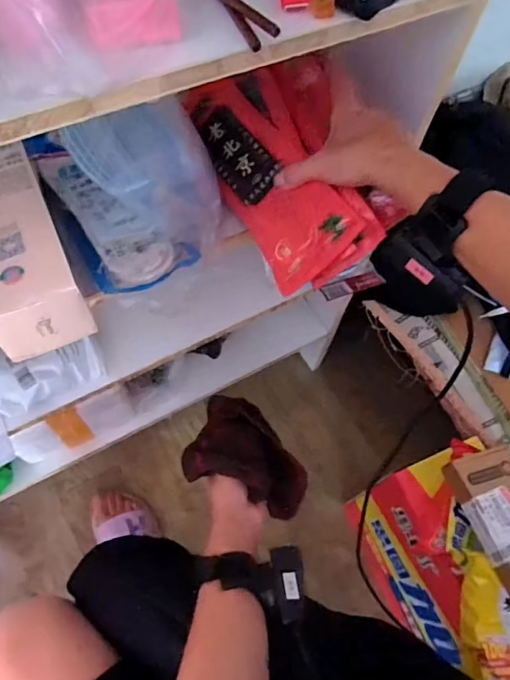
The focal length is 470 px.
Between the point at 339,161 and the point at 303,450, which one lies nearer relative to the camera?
the point at 339,161

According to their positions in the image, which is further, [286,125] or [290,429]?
[290,429]

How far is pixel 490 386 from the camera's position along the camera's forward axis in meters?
0.825

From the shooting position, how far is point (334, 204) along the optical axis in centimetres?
43.1

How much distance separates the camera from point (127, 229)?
18.25 inches

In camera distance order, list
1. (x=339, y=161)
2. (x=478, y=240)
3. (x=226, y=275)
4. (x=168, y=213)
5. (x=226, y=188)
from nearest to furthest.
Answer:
(x=478, y=240) → (x=339, y=161) → (x=168, y=213) → (x=226, y=188) → (x=226, y=275)

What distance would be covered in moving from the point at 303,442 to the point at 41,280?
75.1cm

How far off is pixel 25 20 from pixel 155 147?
0.176 m

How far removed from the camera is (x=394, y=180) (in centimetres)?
35.5

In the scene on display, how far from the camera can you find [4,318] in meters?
0.366

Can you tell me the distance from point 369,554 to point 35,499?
2.174 feet

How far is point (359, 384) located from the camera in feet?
3.783

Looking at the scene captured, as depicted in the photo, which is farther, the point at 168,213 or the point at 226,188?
the point at 226,188

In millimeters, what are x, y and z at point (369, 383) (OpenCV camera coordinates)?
(278, 106, 1153)

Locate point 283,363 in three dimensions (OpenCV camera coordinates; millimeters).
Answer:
(68, 55, 1148)

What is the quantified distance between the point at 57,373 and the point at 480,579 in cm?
58.0

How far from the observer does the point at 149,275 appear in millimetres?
454

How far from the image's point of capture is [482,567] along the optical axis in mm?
586

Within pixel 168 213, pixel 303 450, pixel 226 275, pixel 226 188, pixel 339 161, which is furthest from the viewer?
pixel 303 450

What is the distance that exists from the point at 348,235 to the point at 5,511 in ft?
2.834

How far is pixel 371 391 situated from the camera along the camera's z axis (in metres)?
1.145

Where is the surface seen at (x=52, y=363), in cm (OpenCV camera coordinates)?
(-25.4, 2.9, 59.1)

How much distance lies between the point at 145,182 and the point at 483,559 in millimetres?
581
